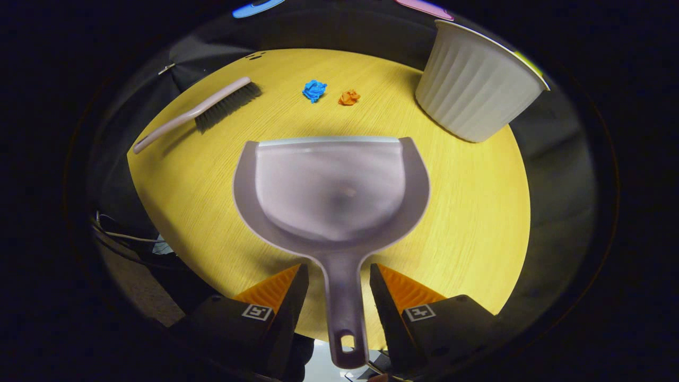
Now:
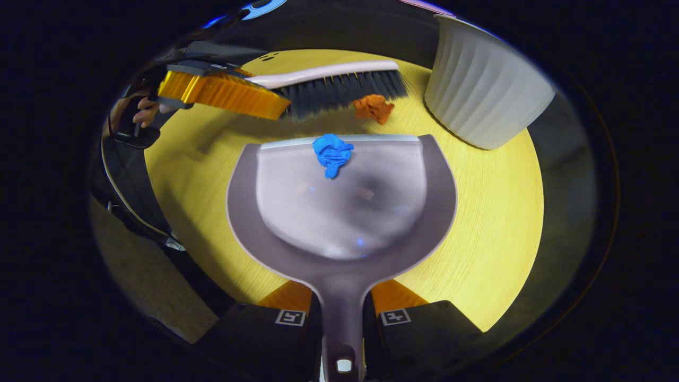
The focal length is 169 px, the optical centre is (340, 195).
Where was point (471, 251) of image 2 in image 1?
[469, 229]
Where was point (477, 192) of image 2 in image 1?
[468, 179]
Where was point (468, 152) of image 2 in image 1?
[457, 144]
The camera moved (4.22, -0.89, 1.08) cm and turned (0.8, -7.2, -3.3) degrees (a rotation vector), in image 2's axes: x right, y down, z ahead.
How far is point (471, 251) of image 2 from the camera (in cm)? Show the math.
Same point in image 1: (469, 229)
Lens distortion: too large to triangulate
Estimated depth ≈ 14.3 cm
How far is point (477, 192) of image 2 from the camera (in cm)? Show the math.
Same point in image 1: (468, 179)
Lens distortion: too large to triangulate
Estimated depth ≈ 16.7 cm
